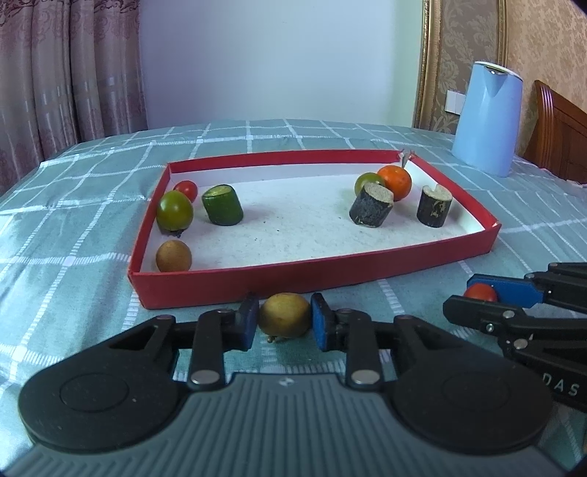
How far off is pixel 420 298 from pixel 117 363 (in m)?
0.19

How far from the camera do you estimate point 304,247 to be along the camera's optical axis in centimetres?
22.6

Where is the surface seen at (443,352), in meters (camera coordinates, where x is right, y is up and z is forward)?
(0.045, -0.034, 0.063)

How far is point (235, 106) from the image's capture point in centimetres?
111.3

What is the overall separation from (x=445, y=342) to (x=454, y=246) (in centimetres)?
15.7

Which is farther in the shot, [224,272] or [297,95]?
[297,95]

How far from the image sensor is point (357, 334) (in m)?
0.08

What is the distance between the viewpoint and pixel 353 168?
13.78 inches

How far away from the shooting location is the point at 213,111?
1.14 meters

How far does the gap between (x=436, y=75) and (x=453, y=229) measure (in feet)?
2.99

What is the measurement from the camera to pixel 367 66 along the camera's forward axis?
0.94 m

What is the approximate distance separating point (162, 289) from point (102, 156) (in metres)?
0.43

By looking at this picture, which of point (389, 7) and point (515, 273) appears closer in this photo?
point (515, 273)

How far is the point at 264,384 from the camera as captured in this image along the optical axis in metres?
0.06

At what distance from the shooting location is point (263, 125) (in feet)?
1.90

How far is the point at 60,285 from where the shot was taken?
0.559 feet

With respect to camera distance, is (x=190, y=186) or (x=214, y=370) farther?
(x=190, y=186)

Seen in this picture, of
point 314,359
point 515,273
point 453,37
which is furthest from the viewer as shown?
point 453,37

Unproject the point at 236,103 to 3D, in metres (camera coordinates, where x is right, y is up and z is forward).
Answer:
(-0.220, 0.572, 1.106)

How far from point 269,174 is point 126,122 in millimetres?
1145

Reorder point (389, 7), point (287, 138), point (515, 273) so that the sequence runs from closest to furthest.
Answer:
point (515, 273), point (287, 138), point (389, 7)

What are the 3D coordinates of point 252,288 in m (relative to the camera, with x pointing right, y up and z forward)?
(-0.021, -0.036, 0.169)

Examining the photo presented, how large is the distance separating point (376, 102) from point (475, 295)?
110.0 cm
